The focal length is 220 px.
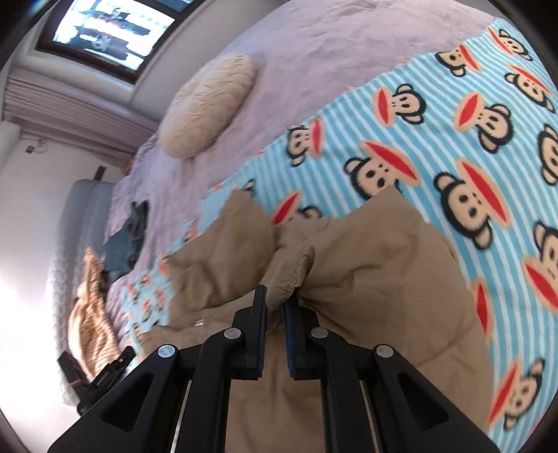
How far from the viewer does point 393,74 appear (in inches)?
7.69

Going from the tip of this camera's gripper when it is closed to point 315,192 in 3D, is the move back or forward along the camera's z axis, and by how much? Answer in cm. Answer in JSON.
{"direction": "forward", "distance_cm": 12.2}

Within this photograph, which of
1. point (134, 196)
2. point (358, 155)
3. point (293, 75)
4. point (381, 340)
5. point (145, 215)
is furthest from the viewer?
point (134, 196)

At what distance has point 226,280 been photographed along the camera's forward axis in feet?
0.792

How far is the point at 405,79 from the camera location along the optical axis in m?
0.183

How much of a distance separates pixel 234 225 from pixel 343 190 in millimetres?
131

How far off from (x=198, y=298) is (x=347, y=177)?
9.91 inches

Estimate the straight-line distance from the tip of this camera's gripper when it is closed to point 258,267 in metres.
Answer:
0.111

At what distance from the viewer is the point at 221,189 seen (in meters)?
0.385

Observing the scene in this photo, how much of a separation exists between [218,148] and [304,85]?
0.798 ft

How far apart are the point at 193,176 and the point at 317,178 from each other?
378 mm

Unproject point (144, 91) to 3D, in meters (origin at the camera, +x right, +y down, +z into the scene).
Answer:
(-0.994, -1.131, 1.125)

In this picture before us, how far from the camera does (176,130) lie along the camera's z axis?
0.431 meters

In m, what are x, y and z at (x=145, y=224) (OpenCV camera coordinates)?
(-0.511, -0.052, 0.743)

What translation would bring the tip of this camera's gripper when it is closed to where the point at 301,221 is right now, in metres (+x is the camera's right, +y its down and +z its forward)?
(0.031, -0.055, 0.113)

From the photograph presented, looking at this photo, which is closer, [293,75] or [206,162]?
[293,75]

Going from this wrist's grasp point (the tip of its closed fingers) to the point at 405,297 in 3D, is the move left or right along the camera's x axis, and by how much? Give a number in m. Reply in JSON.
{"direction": "right", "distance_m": 0.086}

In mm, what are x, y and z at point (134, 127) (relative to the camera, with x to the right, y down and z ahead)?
(-1109, -889, 1273)

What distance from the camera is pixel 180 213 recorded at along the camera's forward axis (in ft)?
1.708

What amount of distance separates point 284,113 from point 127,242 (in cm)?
84.9

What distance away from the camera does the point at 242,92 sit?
39.8 centimetres

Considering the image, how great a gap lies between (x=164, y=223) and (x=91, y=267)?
69.7 centimetres

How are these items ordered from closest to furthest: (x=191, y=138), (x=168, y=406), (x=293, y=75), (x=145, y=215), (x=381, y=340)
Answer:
(x=168, y=406) → (x=381, y=340) → (x=293, y=75) → (x=191, y=138) → (x=145, y=215)

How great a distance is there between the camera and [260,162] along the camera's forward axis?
13.10 inches

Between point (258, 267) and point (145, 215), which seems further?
point (145, 215)

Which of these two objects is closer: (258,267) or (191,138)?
(258,267)

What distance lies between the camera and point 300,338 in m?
0.076
